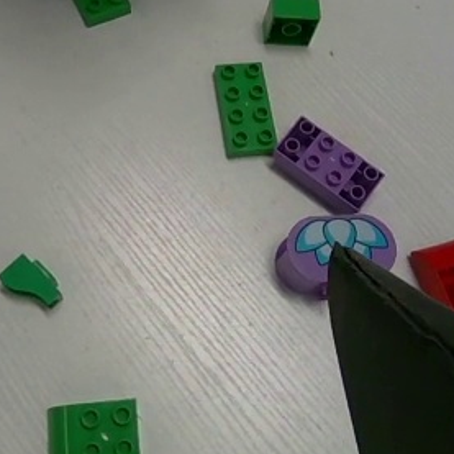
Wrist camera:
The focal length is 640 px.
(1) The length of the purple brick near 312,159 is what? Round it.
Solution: 6 cm.
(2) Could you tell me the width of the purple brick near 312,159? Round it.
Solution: 4 cm.
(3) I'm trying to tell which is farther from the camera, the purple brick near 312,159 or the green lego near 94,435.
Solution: The purple brick.
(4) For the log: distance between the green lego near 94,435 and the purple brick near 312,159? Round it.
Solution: 20 cm.
